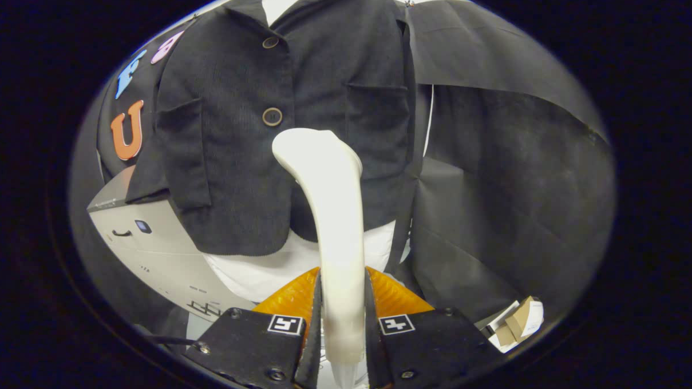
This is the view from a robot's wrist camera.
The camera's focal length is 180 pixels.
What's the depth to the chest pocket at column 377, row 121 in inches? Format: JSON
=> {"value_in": 8.3}
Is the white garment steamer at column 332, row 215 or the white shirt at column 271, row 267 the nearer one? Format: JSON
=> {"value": "white garment steamer"}
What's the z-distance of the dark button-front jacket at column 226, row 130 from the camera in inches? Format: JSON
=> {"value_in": 6.3}
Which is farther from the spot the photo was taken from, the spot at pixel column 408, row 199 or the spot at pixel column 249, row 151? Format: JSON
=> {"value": "spot at pixel column 408, row 199"}
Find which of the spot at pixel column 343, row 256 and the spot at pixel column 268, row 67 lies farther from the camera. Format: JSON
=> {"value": "spot at pixel column 268, row 67"}
